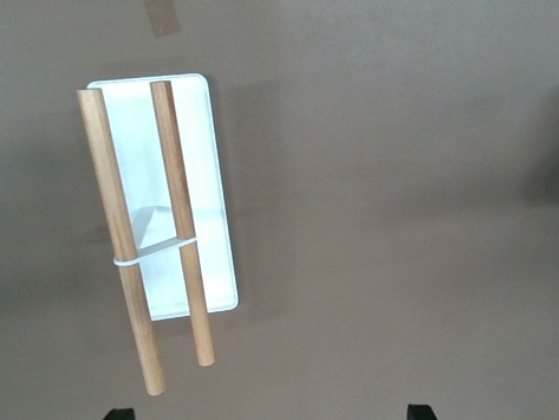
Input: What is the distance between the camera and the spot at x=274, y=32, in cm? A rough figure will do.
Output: 42 centimetres
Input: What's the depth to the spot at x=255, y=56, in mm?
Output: 428 millimetres
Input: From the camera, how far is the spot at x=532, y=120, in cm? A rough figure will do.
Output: 48 centimetres
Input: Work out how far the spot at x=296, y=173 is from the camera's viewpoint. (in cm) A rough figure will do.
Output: 46 centimetres
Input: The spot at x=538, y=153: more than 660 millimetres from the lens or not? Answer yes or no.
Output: No
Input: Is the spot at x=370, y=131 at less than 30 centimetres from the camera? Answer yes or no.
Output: No
